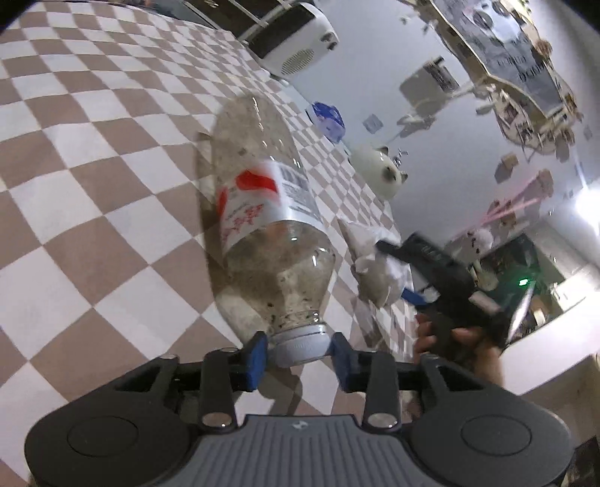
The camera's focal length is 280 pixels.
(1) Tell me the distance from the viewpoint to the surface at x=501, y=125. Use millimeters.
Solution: about 705mm
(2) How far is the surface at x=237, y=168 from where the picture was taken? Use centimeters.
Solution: about 16.7cm
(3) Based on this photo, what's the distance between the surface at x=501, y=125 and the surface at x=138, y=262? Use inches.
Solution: about 44.3in
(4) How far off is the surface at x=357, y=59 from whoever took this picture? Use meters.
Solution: about 0.730m
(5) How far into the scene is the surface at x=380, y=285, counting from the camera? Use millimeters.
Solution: about 345mm
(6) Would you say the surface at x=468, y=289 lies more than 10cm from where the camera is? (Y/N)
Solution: Y
